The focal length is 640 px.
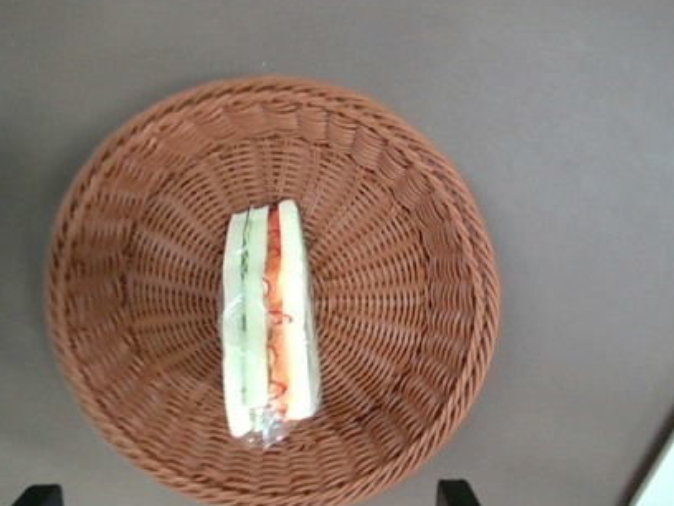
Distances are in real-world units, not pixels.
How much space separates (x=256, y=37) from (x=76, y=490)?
37.3cm

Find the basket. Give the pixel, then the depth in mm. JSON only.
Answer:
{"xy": [430, 273], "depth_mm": 448}

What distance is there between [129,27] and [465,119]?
233 millimetres

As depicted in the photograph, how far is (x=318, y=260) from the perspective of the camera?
0.44m

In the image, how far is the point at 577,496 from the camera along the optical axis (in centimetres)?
49.1

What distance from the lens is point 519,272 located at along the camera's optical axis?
1.501 ft

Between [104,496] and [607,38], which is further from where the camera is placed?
[104,496]

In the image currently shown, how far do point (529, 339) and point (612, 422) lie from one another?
3.68 inches

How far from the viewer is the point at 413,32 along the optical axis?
42.8cm

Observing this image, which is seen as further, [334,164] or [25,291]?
[25,291]

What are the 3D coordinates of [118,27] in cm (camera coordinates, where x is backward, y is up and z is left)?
(-43.2, 15.0, 14.6)

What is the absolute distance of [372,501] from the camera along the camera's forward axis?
0.50 meters

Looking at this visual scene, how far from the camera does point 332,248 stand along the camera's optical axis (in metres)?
0.44

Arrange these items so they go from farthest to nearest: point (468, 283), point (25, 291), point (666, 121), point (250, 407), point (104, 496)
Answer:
1. point (104, 496)
2. point (25, 291)
3. point (666, 121)
4. point (468, 283)
5. point (250, 407)

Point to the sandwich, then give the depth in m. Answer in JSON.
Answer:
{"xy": [270, 321], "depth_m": 0.372}

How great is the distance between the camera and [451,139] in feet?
1.45

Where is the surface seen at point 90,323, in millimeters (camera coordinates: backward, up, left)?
(-433, -48, 168)

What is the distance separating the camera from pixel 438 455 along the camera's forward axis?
0.49 m

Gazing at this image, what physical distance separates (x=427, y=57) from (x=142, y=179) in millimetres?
205
